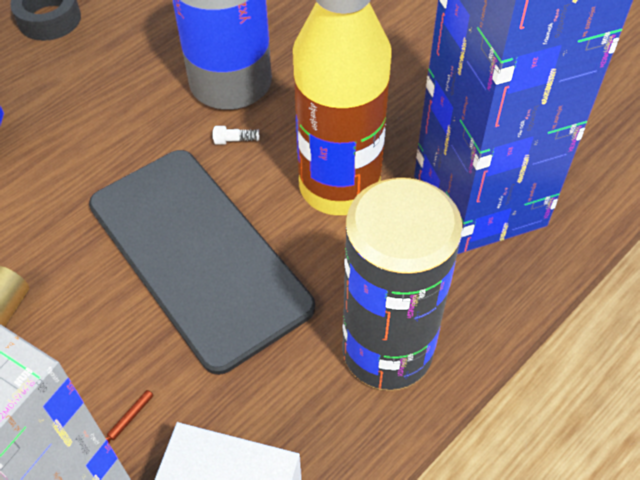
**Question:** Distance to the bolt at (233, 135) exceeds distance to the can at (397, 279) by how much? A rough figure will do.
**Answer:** I'd say 20 centimetres.

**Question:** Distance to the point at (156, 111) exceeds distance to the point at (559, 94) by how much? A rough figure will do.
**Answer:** I'd say 17 centimetres.

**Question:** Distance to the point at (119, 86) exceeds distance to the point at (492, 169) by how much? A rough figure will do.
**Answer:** I'd say 15 centimetres.

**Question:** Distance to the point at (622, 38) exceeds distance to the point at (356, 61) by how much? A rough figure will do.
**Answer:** I'd say 20 centimetres.

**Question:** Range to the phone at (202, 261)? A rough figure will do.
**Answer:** Estimated at 51 centimetres.

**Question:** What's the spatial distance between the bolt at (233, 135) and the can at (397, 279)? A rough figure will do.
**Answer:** Just about 24 centimetres.

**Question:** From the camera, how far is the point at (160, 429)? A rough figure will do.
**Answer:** The point at (160, 429) sits about 46 centimetres away.

